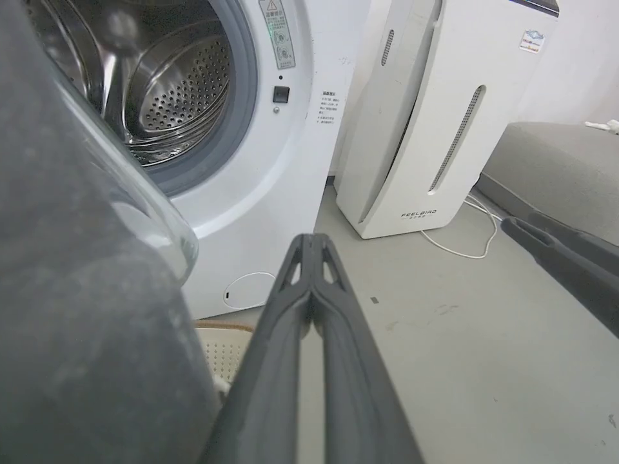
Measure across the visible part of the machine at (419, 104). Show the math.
Actual size ≈ 39.8 cm
Endpoints: (365, 85), (500, 134)
Size in pixels = √((500 − 365)² + (134 − 85)²) = 144 px
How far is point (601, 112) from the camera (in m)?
1.449
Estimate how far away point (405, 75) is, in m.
0.727
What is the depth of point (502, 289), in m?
0.929
